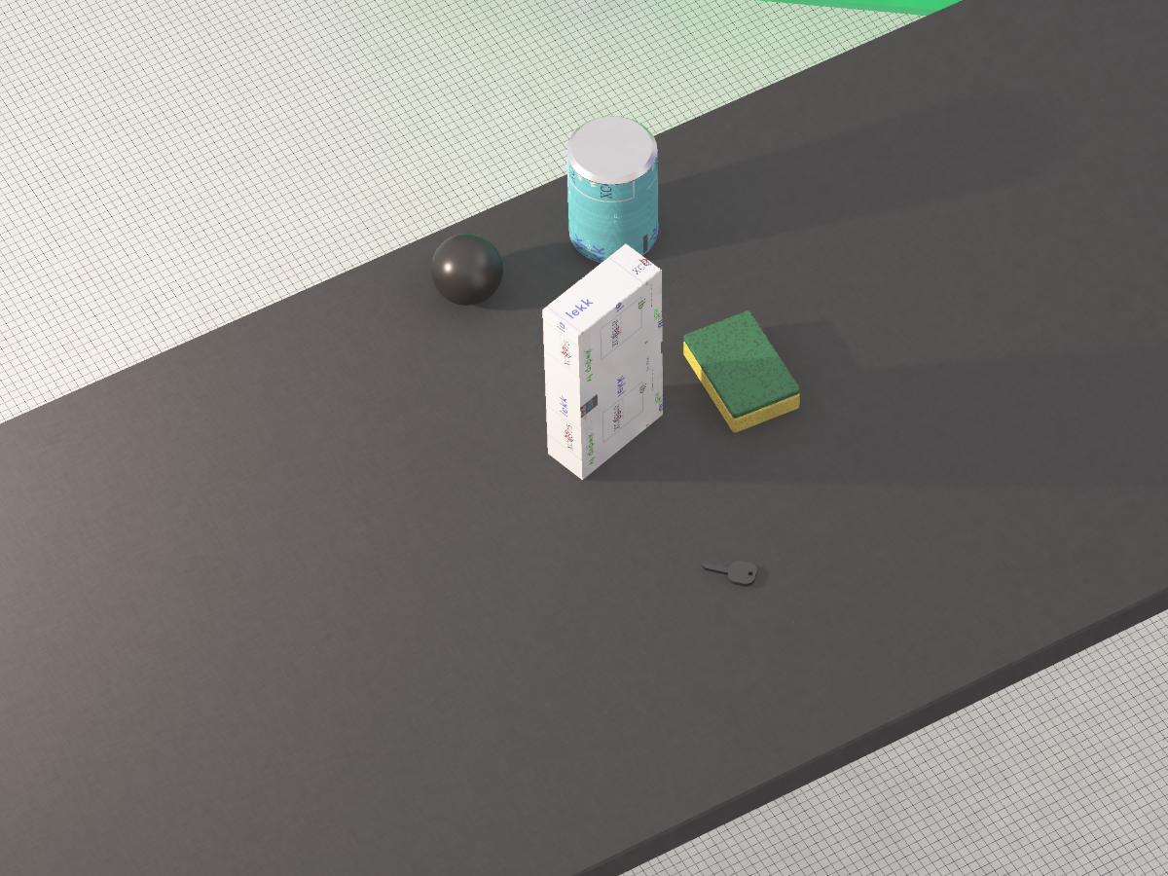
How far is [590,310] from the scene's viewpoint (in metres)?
4.218

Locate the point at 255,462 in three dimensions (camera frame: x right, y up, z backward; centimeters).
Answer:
(-26.5, -2.0, -436.5)

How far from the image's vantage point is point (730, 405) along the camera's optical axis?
436.0cm

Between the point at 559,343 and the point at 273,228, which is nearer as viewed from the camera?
the point at 559,343

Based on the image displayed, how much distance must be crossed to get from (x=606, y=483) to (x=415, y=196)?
3.931ft

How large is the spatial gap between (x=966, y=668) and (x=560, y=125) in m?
1.450

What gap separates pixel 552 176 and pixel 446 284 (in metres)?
1.094

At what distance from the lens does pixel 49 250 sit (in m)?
5.459

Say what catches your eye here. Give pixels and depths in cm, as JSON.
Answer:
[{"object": "key", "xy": [736, 571], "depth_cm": 428.5}, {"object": "box", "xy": [603, 361], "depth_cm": 425.9}]

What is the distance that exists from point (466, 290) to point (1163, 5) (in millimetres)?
684

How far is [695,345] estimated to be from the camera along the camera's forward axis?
439.9cm

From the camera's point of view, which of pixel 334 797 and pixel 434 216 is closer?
pixel 334 797

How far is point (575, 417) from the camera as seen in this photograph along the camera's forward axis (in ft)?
14.071

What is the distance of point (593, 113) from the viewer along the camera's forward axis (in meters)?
5.559

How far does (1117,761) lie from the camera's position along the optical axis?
505.4 cm

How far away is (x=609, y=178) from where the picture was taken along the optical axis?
4.400m

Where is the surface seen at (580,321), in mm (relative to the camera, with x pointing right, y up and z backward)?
(-3, 90, -4211)
